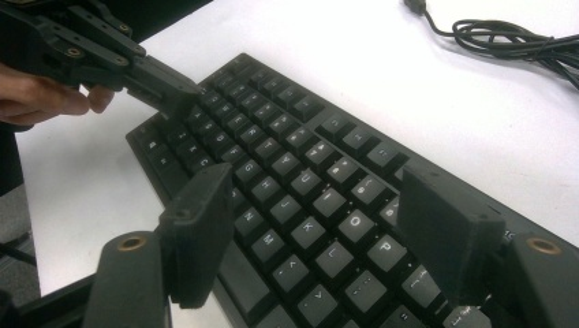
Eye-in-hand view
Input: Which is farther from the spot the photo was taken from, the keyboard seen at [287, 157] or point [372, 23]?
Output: point [372, 23]
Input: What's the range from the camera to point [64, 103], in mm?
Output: approximately 186 mm
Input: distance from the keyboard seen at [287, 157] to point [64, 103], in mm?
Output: approximately 145 mm
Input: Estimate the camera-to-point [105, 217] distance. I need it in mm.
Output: approximately 215 mm
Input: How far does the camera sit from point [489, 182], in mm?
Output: approximately 163 mm
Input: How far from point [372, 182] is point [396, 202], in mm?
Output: approximately 17 mm
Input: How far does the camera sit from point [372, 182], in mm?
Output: approximately 155 mm
